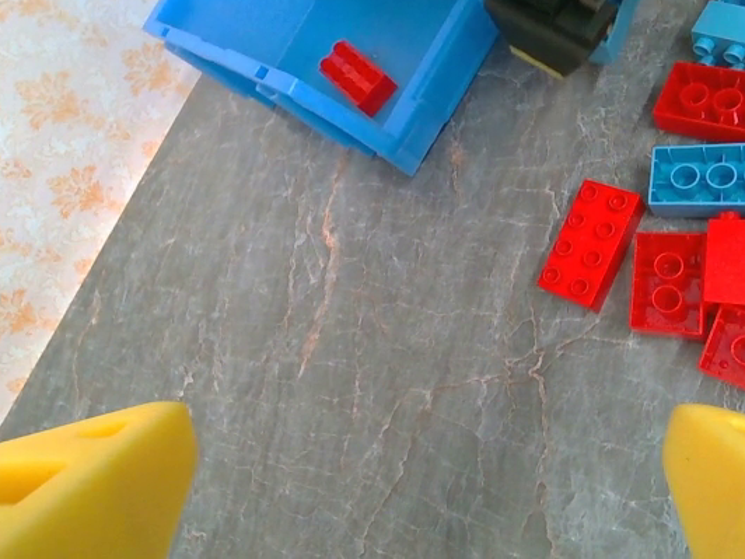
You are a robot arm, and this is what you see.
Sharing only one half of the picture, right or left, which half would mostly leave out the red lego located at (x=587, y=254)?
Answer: left
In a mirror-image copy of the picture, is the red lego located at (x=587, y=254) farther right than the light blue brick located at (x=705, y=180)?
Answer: yes
